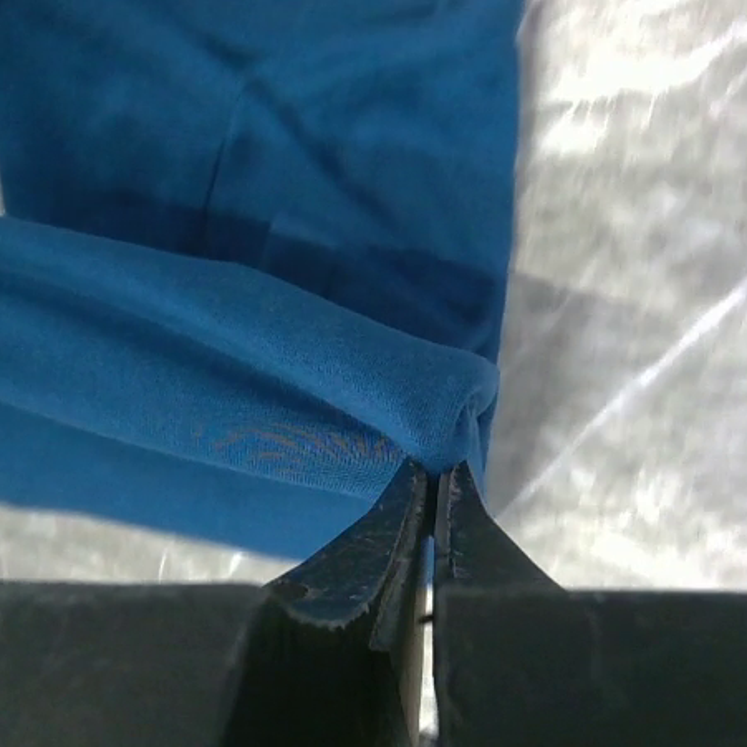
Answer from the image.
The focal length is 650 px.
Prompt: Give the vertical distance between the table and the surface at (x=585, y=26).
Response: 0.0 centimetres

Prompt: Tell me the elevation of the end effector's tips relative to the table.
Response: 9.9 centimetres

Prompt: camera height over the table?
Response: 21.6 centimetres

